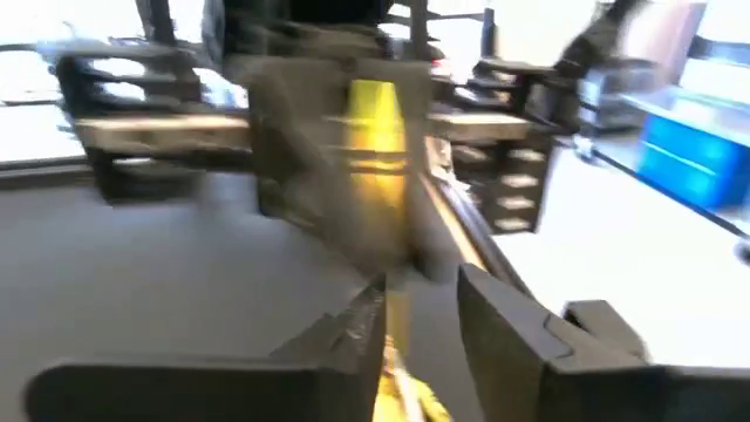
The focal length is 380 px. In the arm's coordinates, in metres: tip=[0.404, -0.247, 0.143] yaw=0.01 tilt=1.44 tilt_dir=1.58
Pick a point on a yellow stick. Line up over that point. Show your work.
Yellow stick: pixel (393, 363)
Spot straight below the gripper: below the picture
Gap right in the picture ~ -0.001 m
Gap up in the picture ~ 0.090 m
Picture right, in the arm's axes = (cos(yaw), sin(yaw)) = (cos(0.01), sin(0.01)) = (1.000, 0.010)
Picture up, in the arm's axes = (-sin(yaw), cos(yaw)) = (-0.010, 1.000)
Move = gap right * picture right + gap up * picture up = -0.001 * (1.000, 0.010) + 0.090 * (-0.010, 1.000) = (-0.002, 0.090) m
New position = tip + move = (0.404, -0.247) + (-0.002, 0.090) = (0.402, -0.157) m
Distance to move = sqrt((-0.002)**2 + 0.090**2) = 0.090 m
Already lined up (within 0.02 m)? 0.090 >= 0.02, so no
